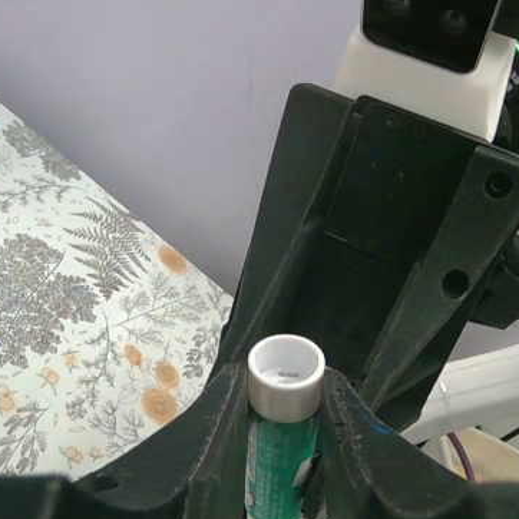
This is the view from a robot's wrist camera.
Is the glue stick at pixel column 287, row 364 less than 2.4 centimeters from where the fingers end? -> yes
